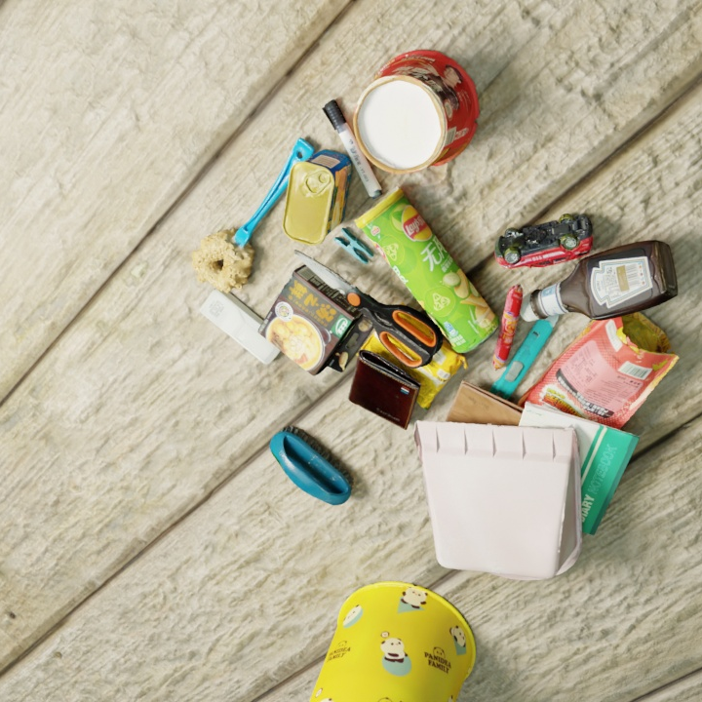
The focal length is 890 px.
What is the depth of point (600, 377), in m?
1.099
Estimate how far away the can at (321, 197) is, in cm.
111.2
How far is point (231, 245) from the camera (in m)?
1.155
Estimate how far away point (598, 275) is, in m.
1.048
